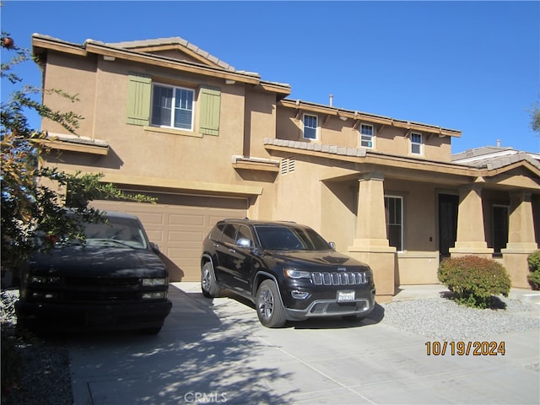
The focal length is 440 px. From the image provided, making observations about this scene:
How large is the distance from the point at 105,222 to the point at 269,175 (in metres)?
9.24

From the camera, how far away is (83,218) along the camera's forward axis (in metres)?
4.46

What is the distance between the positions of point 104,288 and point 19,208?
7.47 ft

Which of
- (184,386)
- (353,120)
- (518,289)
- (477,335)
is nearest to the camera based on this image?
(184,386)

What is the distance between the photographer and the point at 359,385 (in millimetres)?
4957

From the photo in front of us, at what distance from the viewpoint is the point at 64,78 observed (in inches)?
465

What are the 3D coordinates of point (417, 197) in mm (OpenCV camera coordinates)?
(4275, -135, 12789)

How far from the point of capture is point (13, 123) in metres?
4.01

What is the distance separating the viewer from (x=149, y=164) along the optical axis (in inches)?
482

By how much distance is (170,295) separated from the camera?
400 inches

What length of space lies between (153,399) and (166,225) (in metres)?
8.53

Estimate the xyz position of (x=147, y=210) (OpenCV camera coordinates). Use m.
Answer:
(-3.44, 0.22, 12.34)

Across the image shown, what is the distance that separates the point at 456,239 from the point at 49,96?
41.0 feet

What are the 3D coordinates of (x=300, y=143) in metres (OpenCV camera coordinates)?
(0.78, -1.48, 11.12)

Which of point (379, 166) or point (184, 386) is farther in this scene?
point (379, 166)

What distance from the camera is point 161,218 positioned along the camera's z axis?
1251 cm

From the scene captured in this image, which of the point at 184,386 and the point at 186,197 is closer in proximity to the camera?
the point at 184,386

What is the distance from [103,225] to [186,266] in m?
5.43

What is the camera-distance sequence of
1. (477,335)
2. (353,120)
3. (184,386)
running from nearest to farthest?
(184,386) → (477,335) → (353,120)

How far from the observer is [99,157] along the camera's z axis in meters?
11.6

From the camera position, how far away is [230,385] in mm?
4762

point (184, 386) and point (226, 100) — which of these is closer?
point (184, 386)

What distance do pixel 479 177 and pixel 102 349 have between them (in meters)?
9.75
